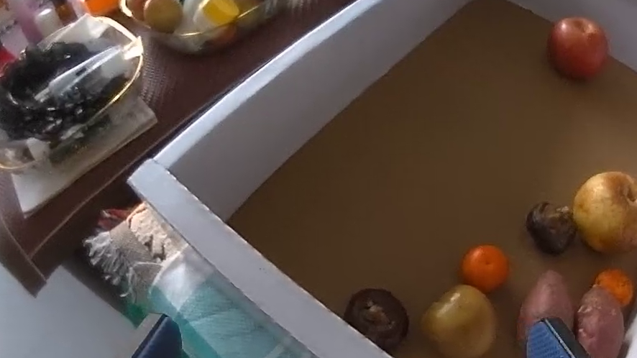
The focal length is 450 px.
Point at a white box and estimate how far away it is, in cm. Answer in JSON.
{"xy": [211, 168], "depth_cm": 27.2}
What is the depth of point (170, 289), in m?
0.303
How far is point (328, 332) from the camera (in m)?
0.188
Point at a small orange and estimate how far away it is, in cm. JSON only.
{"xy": [486, 265], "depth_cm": 28.5}
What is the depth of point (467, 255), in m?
0.294
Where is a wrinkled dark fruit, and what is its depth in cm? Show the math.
Location: (374, 314)
Opposite edges: (353, 295), (405, 336)
Apparent size = √((405 − 353)² + (336 − 295)²) = 66 px
Real size ≈ 4.2 cm
Distance = focal length × real size ÷ apparent size = 450 × 4.2 ÷ 66 = 28.6 cm
